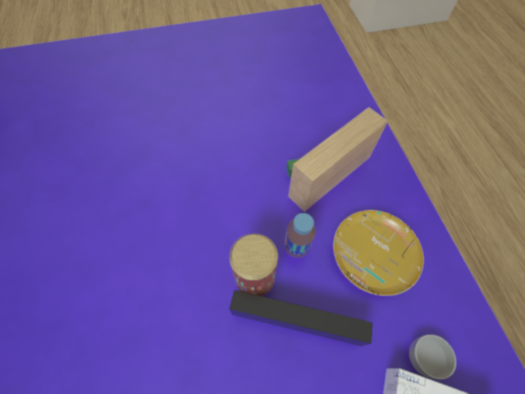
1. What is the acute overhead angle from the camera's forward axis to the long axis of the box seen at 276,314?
~77 deg.
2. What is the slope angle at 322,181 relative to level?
~90 deg.
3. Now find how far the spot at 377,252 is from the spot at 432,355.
~6.7in.
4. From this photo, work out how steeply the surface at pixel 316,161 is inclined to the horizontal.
~0 deg.
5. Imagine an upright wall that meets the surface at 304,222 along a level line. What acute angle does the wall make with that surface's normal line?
~0 deg.
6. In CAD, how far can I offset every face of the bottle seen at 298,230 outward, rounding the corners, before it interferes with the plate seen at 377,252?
~1.5in.
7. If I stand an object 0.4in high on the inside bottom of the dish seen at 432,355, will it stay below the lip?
Yes.
